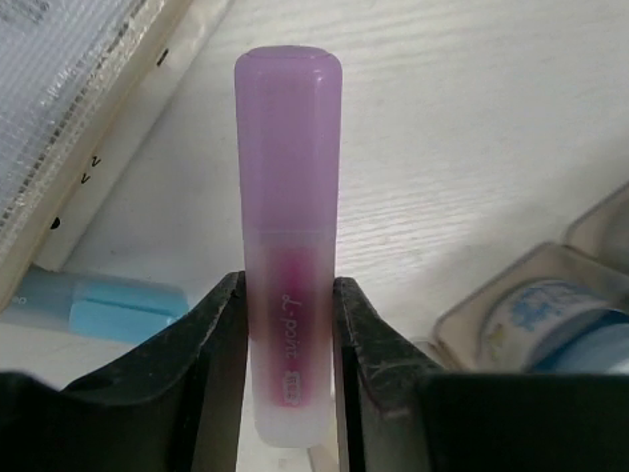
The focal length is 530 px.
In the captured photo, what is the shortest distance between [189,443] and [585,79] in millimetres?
234

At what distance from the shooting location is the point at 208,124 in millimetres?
210

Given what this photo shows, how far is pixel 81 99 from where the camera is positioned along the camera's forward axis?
18.2 cm

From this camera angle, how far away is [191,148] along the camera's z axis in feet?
0.694

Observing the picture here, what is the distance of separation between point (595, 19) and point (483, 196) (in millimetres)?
91

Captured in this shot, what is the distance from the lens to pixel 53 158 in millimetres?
183

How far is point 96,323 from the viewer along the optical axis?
209 millimetres

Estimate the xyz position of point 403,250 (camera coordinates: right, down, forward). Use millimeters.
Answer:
(40, 6, 240)

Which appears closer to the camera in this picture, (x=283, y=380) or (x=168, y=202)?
(x=283, y=380)

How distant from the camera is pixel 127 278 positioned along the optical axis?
8.70 inches

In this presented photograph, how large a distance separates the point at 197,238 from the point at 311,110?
117 millimetres

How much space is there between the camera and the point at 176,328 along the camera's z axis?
101 millimetres

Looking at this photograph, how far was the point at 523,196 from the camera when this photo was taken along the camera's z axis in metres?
0.243

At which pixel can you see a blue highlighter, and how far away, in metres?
(101, 300), 0.209 metres

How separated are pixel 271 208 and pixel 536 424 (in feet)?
0.335

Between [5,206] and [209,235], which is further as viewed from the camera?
[209,235]

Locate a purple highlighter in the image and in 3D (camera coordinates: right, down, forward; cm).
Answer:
(288, 144), at (-0.6, -2.2, 12.4)

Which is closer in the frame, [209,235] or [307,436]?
[307,436]

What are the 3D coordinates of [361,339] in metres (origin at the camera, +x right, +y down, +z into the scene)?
(0.009, 0.019, 0.096)
